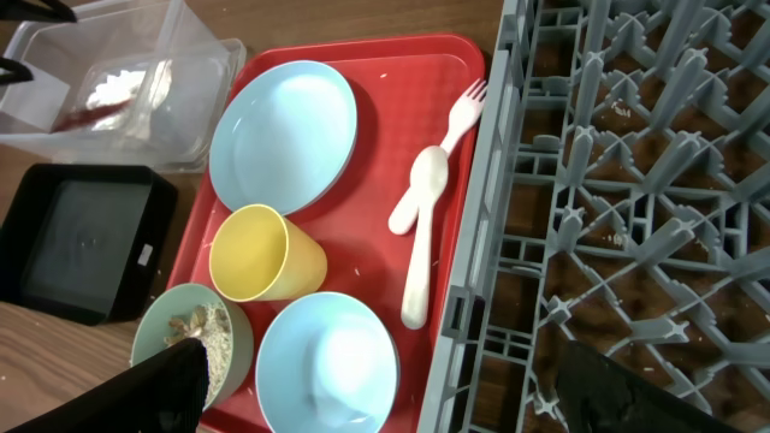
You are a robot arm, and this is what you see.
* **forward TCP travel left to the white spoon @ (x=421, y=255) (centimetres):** 21.6
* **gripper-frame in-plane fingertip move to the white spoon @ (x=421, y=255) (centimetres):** 3.3 right / 9.7 down
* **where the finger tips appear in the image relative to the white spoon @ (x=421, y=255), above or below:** below
